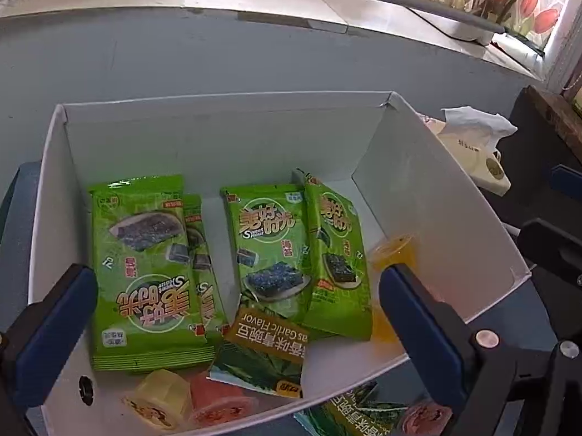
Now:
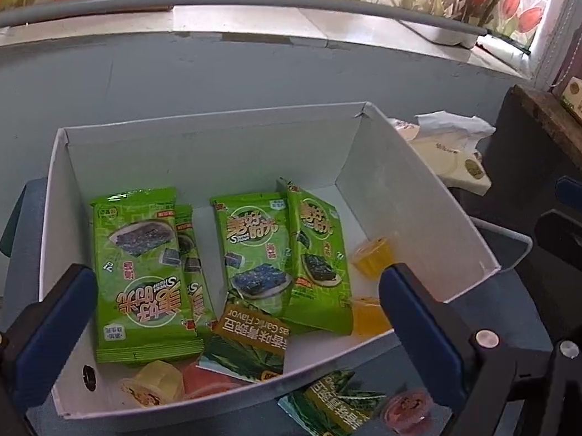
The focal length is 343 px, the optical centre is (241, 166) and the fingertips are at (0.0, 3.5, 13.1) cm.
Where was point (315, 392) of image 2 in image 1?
[335, 405]
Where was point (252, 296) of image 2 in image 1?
[266, 298]
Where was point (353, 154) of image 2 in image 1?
[374, 146]
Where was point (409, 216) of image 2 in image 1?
[433, 215]
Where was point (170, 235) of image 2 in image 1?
[178, 228]
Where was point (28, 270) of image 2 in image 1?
[18, 261]
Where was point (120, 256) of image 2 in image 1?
[121, 251]
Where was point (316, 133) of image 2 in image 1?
[338, 122]
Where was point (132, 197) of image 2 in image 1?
[135, 184]
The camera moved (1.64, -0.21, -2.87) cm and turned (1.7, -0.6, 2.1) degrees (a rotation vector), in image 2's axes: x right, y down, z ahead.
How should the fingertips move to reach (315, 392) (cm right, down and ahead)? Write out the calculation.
Match in image 1: (335, 405)
Lens distortion: too large to triangulate
Depth ≈ 20.4 cm
Right of the camera ≈ 5.3 cm
Down from the camera ≈ 16.4 cm
Offset = (right, down, depth) − fingertips = (5.3, 16.4, 20.4) − (0.0, 3.5, 13.1) = (5.3, 12.9, 7.3) cm
Between the fingers? no
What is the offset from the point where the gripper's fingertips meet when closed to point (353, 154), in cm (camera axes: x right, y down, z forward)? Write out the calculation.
Match in image 1: (374, 146)
Lens distortion: too large to triangulate
Depth ≈ 35.7 cm
Right of the camera ≈ 12.1 cm
Down from the camera ≈ -1.4 cm
Offset = (right, down, depth) − fingertips = (12.1, -1.4, 35.7) − (0.0, 3.5, 13.1) = (12.1, -4.9, 22.6) cm
Between the fingers? no
